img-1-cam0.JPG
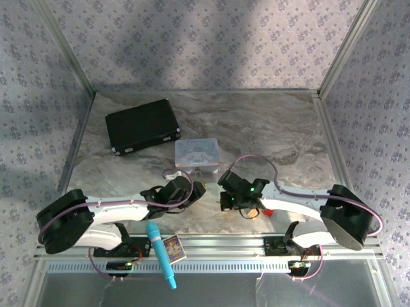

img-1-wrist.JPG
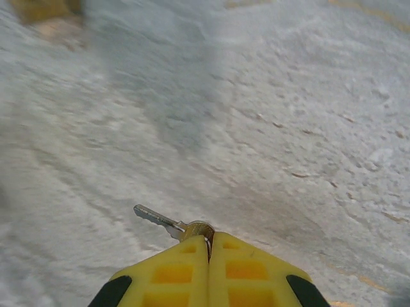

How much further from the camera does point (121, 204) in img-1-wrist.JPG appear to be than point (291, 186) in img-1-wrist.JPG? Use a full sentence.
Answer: Subtracting the depth of point (291, 186) in img-1-wrist.JPG from that of point (121, 204) in img-1-wrist.JPG gives 25 mm.
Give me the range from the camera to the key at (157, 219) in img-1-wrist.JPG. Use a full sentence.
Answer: The camera is separated from the key at (157, 219) in img-1-wrist.JPG by 117 mm.
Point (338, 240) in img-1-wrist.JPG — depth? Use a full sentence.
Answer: In camera coordinates, point (338, 240) in img-1-wrist.JPG has a depth of 95 mm.
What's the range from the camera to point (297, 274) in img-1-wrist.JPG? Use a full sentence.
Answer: From where the picture was taken, point (297, 274) in img-1-wrist.JPG is about 64 mm away.
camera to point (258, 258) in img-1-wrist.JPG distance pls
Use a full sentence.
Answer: Point (258, 258) in img-1-wrist.JPG lies at roughly 72 mm from the camera.
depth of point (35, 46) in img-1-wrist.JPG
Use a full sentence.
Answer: The distance between the lens and point (35, 46) in img-1-wrist.JPG is 119 mm.
